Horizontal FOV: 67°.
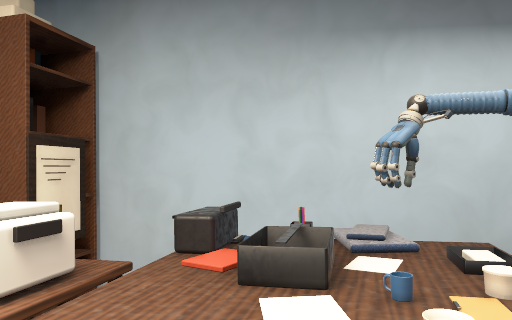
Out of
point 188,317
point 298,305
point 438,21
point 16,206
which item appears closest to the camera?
point 188,317

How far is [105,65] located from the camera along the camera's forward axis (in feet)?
11.187

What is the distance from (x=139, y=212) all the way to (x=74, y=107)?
1077 millimetres

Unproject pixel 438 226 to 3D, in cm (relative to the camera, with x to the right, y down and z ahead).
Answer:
(129.5, 47.2, 272.9)

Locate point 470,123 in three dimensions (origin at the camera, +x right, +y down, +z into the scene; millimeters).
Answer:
(1502, -256, 2693)

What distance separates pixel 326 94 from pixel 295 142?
43.5 cm

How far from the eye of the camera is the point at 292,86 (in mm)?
3002

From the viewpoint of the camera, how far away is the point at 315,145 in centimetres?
294.9

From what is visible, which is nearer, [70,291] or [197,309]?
[197,309]

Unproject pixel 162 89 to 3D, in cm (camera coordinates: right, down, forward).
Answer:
(-79.5, -60.0, 327.1)

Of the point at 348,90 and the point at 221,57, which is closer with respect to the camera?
the point at 348,90

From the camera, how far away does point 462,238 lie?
8.825 feet

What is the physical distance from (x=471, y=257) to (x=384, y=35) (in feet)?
5.805

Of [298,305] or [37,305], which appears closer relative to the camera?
[298,305]

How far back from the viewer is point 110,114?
3.387m

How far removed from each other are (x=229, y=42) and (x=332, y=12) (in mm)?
841

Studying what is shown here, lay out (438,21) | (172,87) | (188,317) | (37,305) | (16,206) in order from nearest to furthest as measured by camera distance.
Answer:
(188,317)
(37,305)
(16,206)
(438,21)
(172,87)

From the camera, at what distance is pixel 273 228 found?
2.042 metres

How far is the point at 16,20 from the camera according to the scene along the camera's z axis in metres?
2.645

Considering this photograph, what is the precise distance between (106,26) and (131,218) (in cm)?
171.2

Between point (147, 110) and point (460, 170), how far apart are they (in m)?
2.493

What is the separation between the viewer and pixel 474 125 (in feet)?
8.814

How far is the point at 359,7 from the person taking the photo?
2.892m
